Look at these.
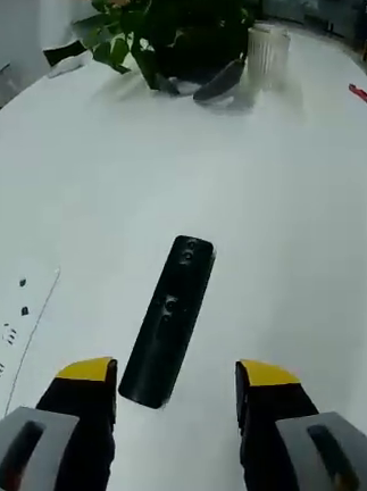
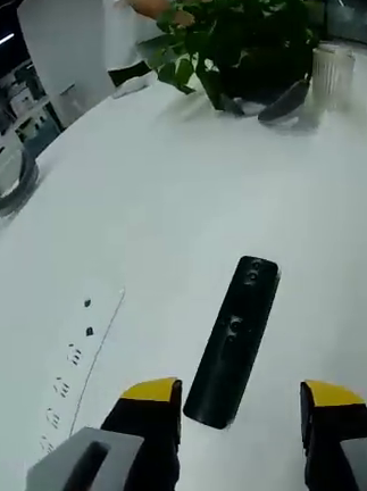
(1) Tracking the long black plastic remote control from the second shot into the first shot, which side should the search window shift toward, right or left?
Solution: Left.
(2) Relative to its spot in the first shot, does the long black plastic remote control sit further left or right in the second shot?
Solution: Right.
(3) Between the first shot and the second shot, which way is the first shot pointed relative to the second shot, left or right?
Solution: Right.
